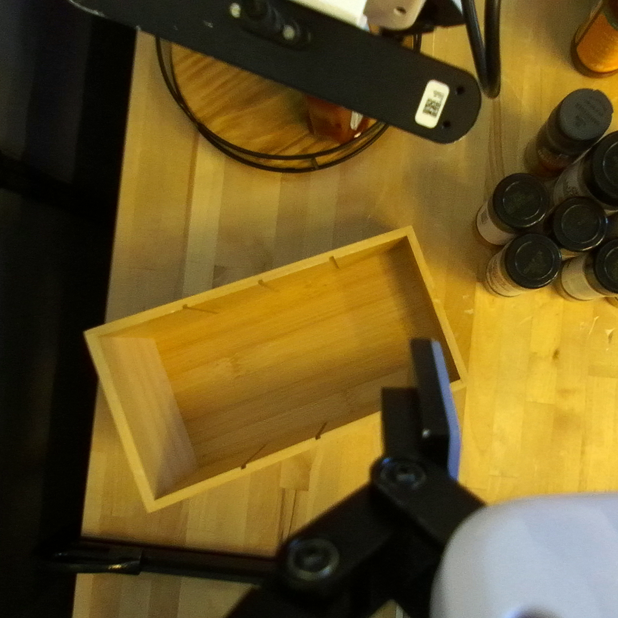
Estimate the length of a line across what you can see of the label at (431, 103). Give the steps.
Real span ≈ 1.9 cm
Edge pixels: (423, 125), (440, 81)
Span in the image = sqrt((440 - 423)^2 + (125 - 81)^2) = 47 px
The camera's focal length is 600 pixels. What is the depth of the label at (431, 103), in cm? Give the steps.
Distance from the camera = focal length * real span / span in the image = 600 * 1.9 / 47 = 24.3 cm
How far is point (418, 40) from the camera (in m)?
0.55
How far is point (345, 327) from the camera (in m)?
0.57
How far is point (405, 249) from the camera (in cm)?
54.9
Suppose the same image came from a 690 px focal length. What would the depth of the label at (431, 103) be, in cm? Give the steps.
Distance from the camera = focal length * real span / span in the image = 690 * 1.9 / 47 = 27.9 cm
